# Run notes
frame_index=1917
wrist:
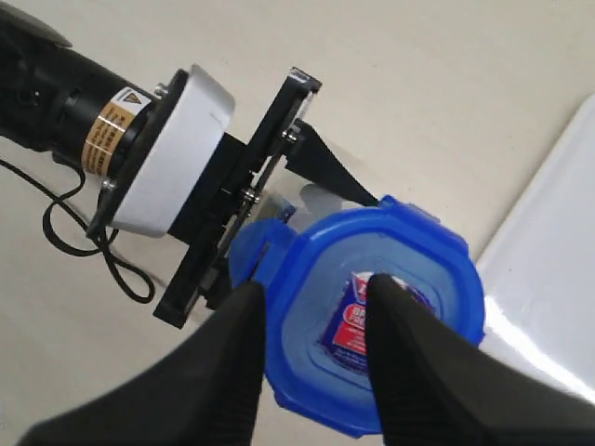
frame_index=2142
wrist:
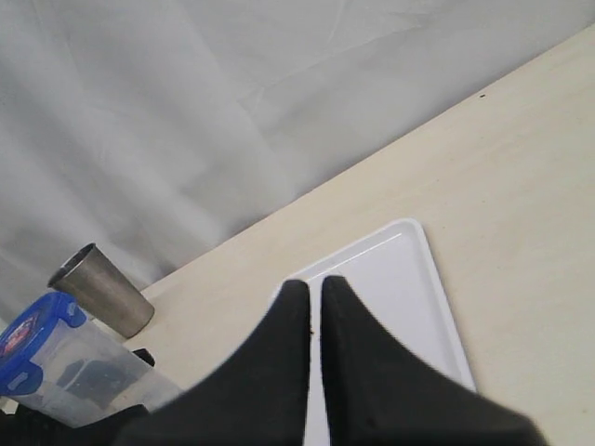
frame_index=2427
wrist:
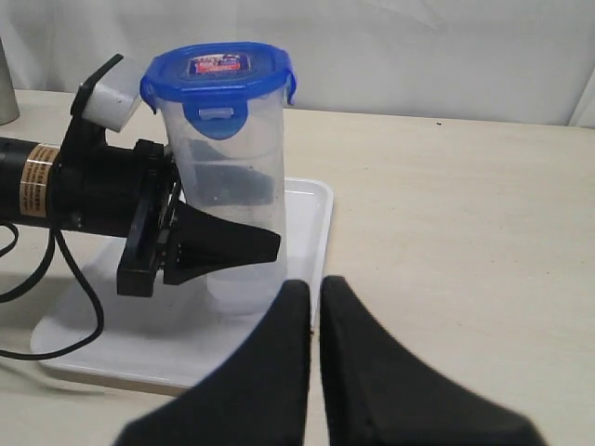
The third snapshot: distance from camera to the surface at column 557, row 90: 633 mm.
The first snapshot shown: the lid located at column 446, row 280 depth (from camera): 153 mm.
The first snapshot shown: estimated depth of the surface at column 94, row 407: 61 mm.
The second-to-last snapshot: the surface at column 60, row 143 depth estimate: 732 mm.
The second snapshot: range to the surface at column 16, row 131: 724 mm.
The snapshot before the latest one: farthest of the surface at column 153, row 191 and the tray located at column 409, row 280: The surface at column 153, row 191.
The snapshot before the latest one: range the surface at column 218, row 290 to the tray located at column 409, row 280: 333 mm.
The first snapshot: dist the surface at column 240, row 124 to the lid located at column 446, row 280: 263 mm.
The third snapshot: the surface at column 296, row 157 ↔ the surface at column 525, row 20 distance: 341 mm.
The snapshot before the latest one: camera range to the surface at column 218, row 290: 677 mm.
